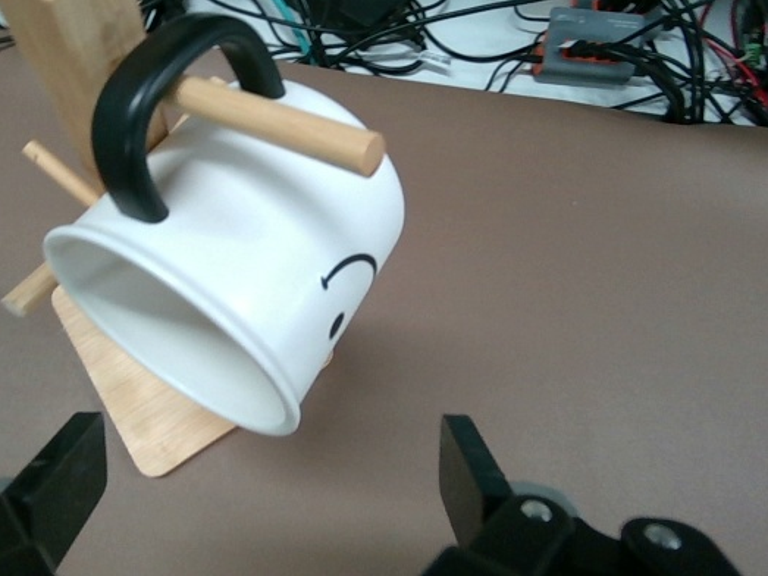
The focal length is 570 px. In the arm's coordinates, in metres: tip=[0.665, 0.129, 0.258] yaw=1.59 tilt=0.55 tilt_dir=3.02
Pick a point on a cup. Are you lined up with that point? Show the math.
Cup: at (226, 259)
Going straight down, the gripper lands at: (267, 482)
Error right in the image ≈ -0.013 m
Error up in the image ≈ 0.042 m
Image right, in the arm's axes = (cos(yaw), sin(yaw)) = (cos(1.59), sin(1.59)) = (-0.019, 1.000)
Image up, in the arm's axes = (-sin(yaw), cos(yaw)) = (-1.000, -0.019)
Move = error right × image right + error up × image up = -0.013 × (-0.019, 1.000) + 0.042 × (-1.000, -0.019) = (-0.042, -0.014) m
New position = tip + move = (0.665, 0.129) + (-0.042, -0.014) = (0.623, 0.115) m
Distance to move = √((-0.042)² + (-0.014)²) = 0.044 m
Lined up (within 0.02 m)? 0.044 ≥ 0.02, so no
